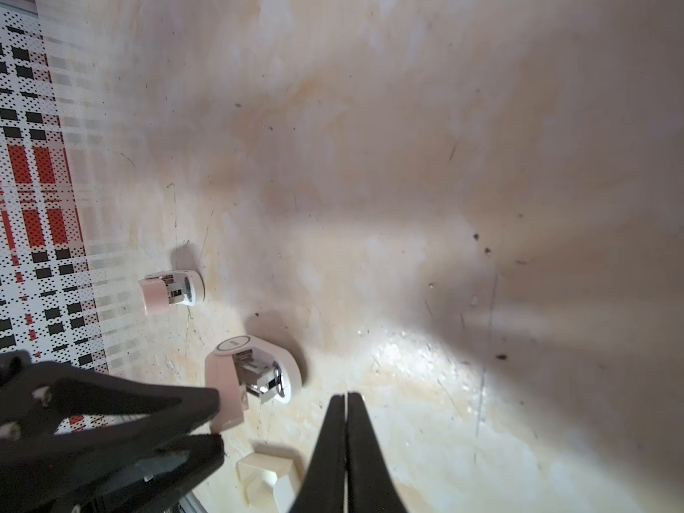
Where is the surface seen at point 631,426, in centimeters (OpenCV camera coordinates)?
(7.7, 4.2, 7.7)

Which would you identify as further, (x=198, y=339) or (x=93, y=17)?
(x=93, y=17)

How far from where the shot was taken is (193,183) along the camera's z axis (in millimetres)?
220

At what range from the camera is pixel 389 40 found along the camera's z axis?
101 millimetres

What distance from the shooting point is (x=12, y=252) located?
0.556m

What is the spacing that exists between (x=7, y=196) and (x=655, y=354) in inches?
34.35

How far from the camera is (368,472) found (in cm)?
6.4

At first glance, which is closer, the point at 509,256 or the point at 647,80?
the point at 647,80

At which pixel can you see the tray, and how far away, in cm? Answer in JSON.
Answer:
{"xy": [264, 482], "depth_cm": 22.2}

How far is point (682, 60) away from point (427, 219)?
0.216 feet

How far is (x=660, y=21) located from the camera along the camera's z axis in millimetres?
61

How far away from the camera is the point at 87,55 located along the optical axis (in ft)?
1.170

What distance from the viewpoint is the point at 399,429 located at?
0.128m

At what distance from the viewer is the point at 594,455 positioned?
0.083 m

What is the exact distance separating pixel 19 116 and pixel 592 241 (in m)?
0.881

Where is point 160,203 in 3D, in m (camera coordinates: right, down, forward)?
(-0.172, -0.047, 0.271)

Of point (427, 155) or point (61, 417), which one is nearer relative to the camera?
point (427, 155)

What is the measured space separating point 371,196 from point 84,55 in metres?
0.483
